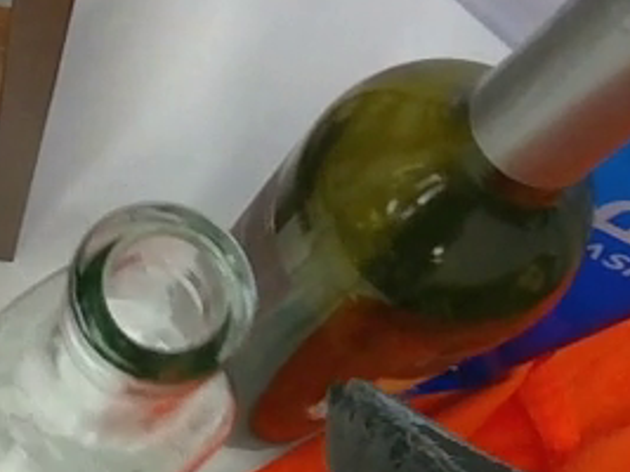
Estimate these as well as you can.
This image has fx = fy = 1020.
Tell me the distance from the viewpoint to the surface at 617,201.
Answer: approx. 29.2 cm
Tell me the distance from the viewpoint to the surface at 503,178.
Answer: approx. 23.0 cm
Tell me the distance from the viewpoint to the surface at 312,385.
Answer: approx. 31.2 cm
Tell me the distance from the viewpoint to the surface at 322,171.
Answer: approx. 26.6 cm
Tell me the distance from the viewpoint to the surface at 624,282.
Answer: approx. 32.5 cm
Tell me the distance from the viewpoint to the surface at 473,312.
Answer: approx. 25.6 cm
